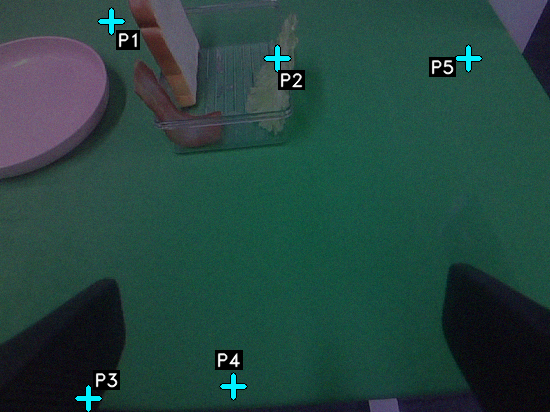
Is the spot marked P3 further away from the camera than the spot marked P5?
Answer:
no
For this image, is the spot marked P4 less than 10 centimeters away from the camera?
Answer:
no
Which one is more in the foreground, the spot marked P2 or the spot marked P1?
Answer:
the spot marked P2
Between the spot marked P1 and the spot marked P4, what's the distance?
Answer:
around 47.3 centimeters
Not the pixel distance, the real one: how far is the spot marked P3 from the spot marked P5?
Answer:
around 50.8 centimeters
